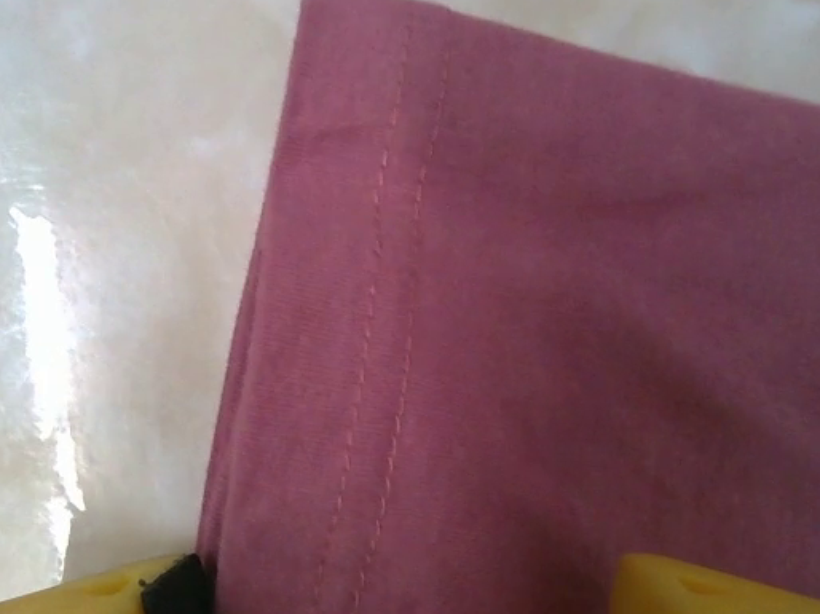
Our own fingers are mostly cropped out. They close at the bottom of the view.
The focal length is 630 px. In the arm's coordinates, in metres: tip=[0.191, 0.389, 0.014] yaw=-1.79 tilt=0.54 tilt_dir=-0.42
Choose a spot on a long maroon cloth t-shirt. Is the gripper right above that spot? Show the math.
Long maroon cloth t-shirt: pixel (578, 311)
Spot straight below the gripper: (406, 586)
Gap right in the image ≈ 0.028 m
Gap up in the image ≈ 0.041 m
Image right, in the arm's axes = (cos(yaw), sin(yaw)) = (cos(-1.79), sin(-1.79)) = (-0.217, -0.976)
Image up, in the arm's axes = (-sin(yaw), cos(yaw)) = (0.976, -0.217)
Move = gap right × image right + gap up × image up = 0.028 × (-0.217, -0.976) + 0.041 × (0.976, -0.217) = (0.034, -0.036) m
Target = tip + move = (0.191, 0.389) + (0.034, -0.036) = (0.225, 0.353) m
Distance to move = √(0.034² + (-0.036)²) = 0.050 m
Lined up (within 0.02 m)? 0.050 ≥ 0.02, so no
